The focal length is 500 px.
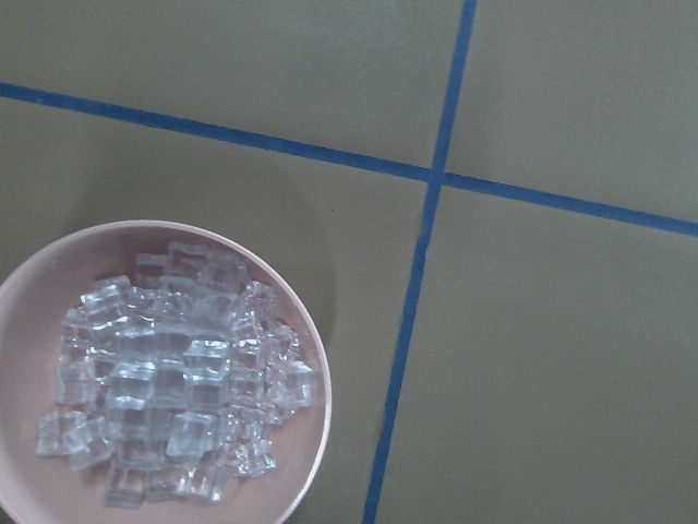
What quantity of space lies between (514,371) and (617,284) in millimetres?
105

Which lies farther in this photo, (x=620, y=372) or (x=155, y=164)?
(x=620, y=372)

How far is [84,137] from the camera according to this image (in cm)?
36.4

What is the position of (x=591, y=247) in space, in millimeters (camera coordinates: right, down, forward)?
(186, -10, 388)

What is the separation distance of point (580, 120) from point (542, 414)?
22.8cm

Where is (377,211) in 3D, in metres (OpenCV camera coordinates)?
(0.021, -0.037, 0.378)

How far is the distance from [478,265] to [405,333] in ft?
0.249

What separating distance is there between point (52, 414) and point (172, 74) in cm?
24.4

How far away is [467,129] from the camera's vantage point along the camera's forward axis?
378 mm

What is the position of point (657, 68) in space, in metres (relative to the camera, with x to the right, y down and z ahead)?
(0.233, -0.146, 0.382)

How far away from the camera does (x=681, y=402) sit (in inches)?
15.72

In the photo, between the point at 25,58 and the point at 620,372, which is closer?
the point at 25,58

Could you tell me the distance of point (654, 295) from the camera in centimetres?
39.3

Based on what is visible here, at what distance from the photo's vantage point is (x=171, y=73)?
1.196 ft

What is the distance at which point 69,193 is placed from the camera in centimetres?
36.5

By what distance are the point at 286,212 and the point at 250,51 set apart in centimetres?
11.9

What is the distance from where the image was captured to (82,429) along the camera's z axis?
1.048 ft

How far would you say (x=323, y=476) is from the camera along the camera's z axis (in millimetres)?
389

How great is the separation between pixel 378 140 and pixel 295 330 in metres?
0.153

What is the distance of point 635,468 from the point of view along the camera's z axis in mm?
401
